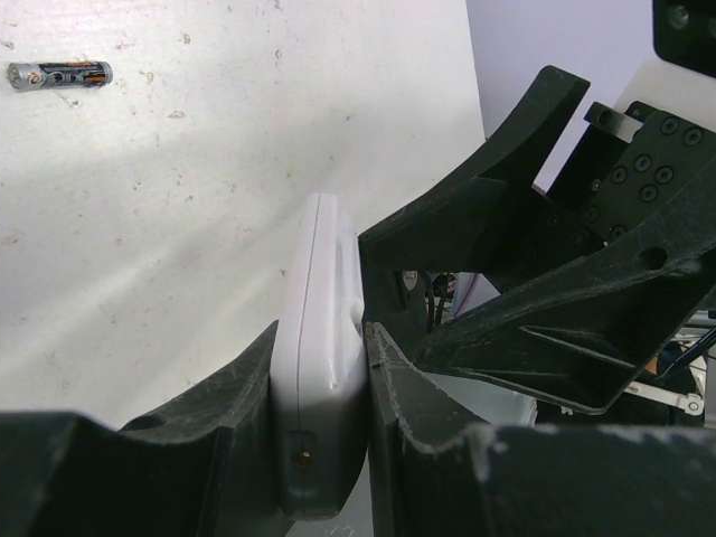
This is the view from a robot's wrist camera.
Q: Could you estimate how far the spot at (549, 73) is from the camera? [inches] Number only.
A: 8.3
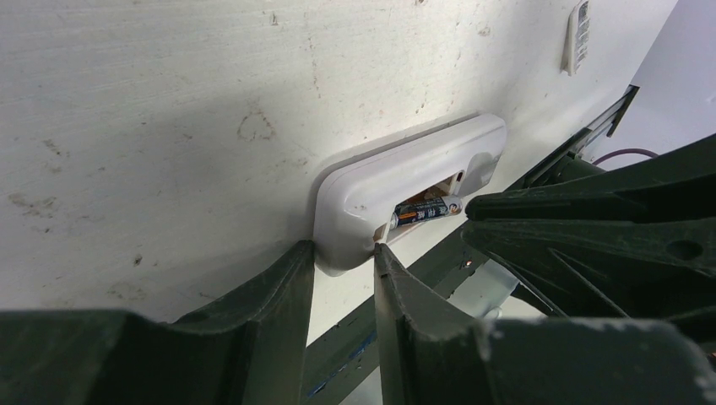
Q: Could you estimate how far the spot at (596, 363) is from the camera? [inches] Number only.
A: 1.2
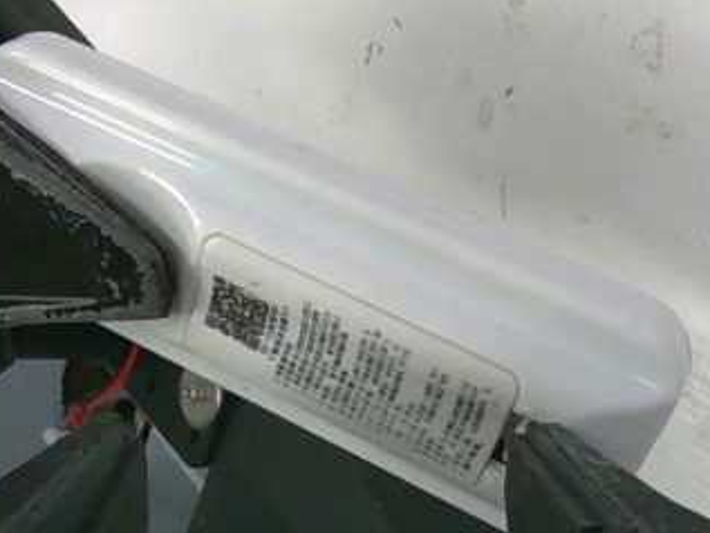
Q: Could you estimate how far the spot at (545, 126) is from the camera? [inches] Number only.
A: 11.8
